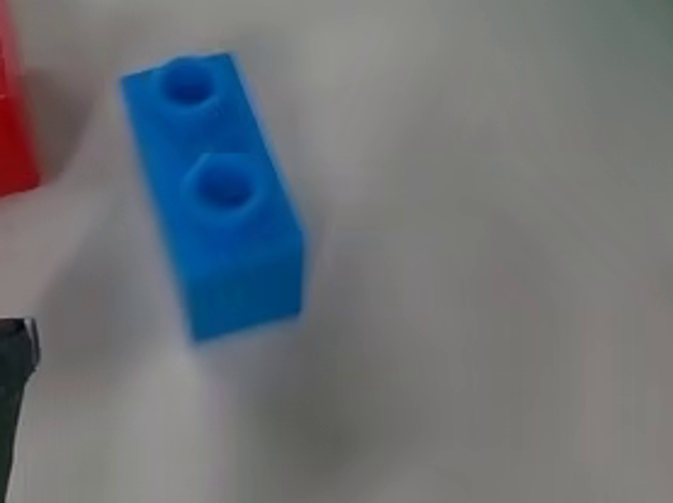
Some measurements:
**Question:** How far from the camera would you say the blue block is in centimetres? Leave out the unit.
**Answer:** 11.2

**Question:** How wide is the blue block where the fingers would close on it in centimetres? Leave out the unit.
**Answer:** 1.5

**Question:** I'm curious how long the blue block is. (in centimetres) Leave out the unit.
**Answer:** 3.6

